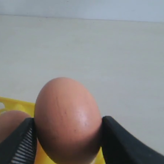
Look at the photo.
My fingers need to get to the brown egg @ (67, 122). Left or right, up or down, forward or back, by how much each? Left: 1 millimeter, then up: 19 millimeters, then back: 19 millimeters.
